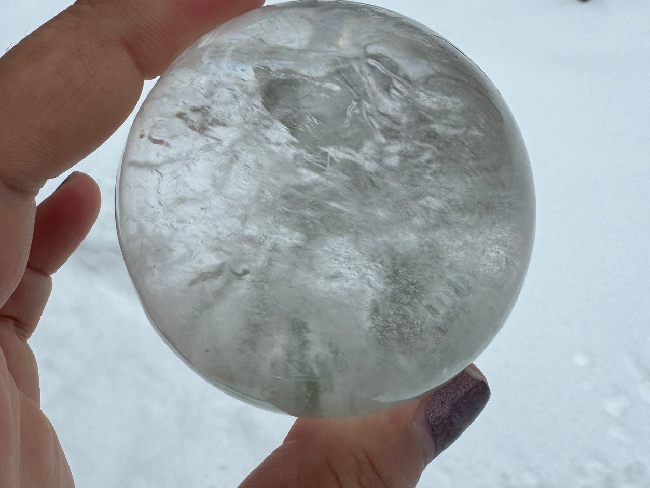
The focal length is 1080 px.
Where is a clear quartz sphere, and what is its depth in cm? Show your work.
Pixel: (326, 207)
Edge pixels: (161, 78), (491, 336)
Apparent span = sqrt((491 - 161)**2 + (336 - 78)**2) = 419 px
True span ~ 5.8 cm
Distance from the camera = focal length * true span / apparent span = 1080 * 5.8 / 419 = 14.9 cm
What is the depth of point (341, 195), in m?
0.146
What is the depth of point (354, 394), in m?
0.152
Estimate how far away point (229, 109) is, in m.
0.152
